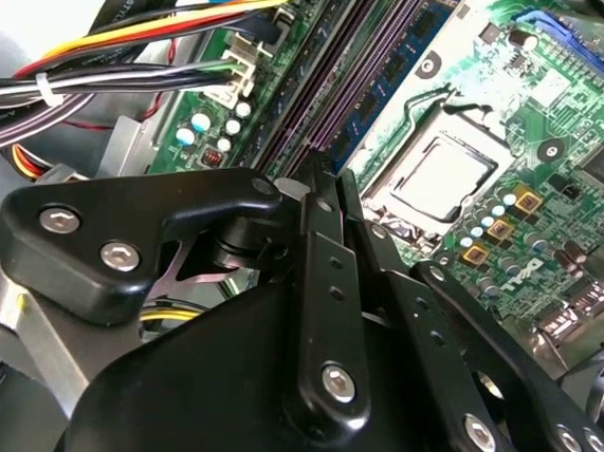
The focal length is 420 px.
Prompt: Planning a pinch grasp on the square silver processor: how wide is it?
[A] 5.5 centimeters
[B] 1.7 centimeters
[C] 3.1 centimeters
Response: [A] 5.5 centimeters

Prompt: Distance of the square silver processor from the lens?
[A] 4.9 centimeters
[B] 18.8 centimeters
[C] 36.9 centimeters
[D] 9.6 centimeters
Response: [B] 18.8 centimeters

